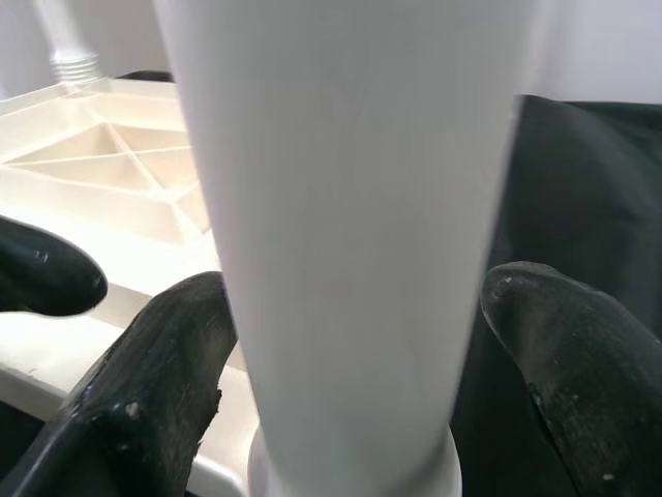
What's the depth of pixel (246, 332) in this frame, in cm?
6.6 cm.
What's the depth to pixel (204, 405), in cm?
6.9 cm.
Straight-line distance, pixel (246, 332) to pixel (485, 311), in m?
0.051 m.
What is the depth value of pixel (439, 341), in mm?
71 mm.
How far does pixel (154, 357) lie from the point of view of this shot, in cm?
6.2 cm.
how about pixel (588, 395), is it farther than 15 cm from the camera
Nope.
